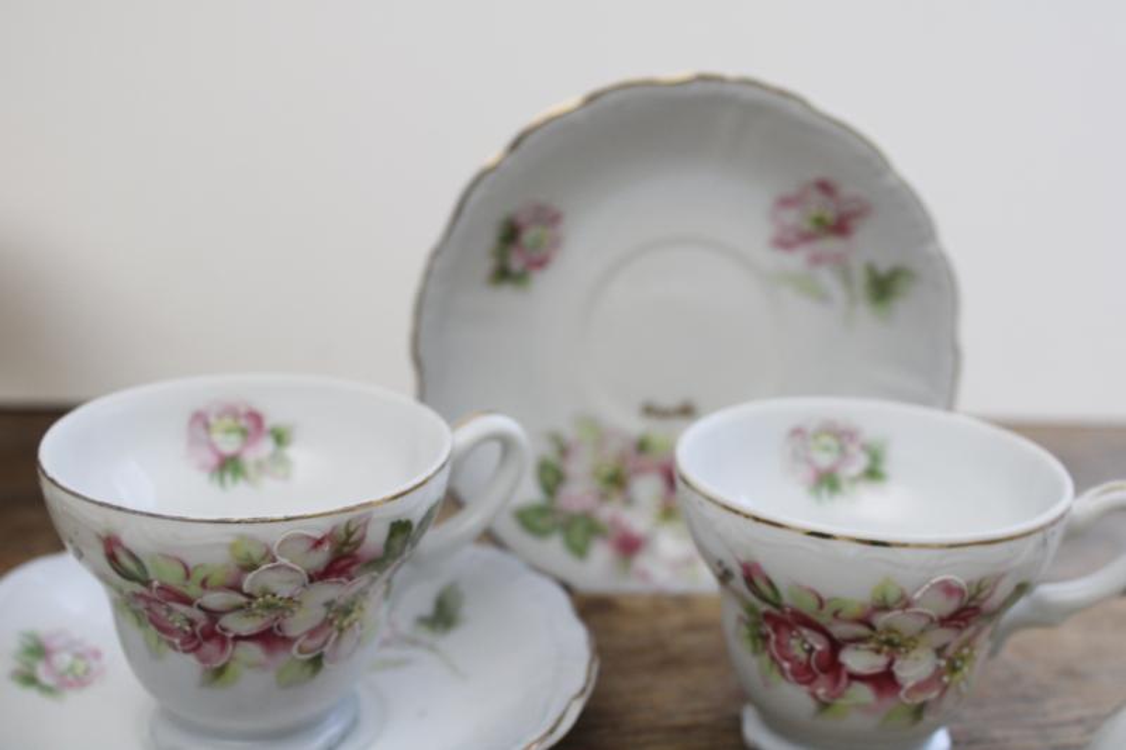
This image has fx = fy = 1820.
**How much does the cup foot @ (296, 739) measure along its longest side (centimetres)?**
4.6 centimetres

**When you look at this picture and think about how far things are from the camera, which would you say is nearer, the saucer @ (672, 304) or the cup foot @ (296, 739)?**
The cup foot

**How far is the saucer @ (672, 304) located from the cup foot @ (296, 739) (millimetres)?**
149 millimetres

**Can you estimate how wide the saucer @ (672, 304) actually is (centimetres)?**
13.4 centimetres

